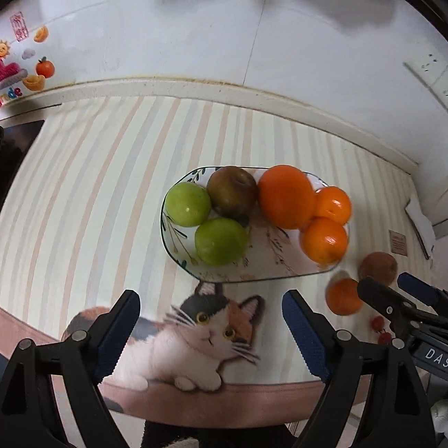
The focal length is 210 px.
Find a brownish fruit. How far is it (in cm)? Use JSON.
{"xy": [232, 189], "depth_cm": 23.7}
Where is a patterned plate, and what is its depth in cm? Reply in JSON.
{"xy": [274, 254], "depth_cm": 27.8}
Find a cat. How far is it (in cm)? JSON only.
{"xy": [182, 352], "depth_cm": 23.7}
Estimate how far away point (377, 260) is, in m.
0.251
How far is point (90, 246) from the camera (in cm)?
26.7
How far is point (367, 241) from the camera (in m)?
0.311
